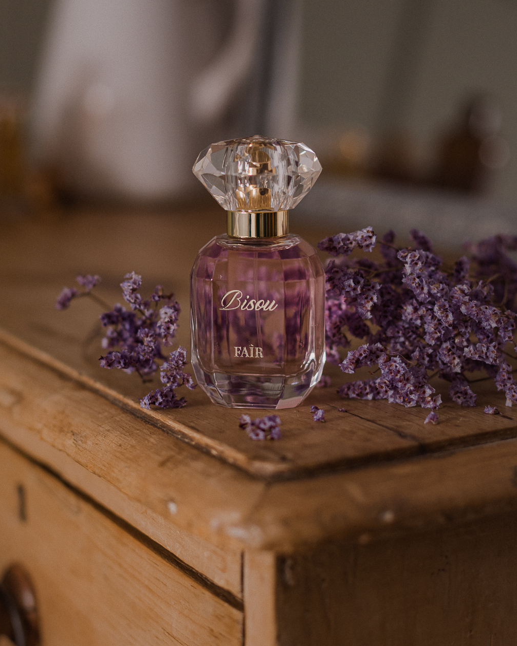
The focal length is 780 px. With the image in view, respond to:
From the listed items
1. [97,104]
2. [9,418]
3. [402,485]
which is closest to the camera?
[402,485]

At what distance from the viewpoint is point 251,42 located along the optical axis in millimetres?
1045

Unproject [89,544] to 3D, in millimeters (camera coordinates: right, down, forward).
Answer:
(-91, 119, 420)

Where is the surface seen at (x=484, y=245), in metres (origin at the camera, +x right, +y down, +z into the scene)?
(0.13, -0.04, 0.45)

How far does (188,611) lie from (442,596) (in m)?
0.11

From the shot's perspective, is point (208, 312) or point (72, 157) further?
point (72, 157)

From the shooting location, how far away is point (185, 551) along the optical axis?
35cm

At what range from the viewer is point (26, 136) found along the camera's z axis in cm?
107

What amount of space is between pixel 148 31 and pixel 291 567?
2.73 ft

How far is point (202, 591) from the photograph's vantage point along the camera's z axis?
34 cm

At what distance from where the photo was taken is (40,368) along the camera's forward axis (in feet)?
1.45

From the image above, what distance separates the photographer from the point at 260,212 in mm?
352

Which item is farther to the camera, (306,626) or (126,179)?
(126,179)

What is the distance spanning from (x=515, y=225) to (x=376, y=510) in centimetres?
60

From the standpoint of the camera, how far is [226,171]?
353 mm

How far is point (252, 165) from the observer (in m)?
0.35

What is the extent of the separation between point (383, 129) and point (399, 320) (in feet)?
2.38

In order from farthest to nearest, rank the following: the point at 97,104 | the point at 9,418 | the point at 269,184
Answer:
the point at 97,104, the point at 9,418, the point at 269,184

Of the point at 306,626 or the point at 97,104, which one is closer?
the point at 306,626

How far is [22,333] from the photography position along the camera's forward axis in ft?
1.64

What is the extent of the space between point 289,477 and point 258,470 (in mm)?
13

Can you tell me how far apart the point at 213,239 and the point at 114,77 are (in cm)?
68

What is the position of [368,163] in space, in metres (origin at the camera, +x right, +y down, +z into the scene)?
(0.16, -0.23, 1.11)
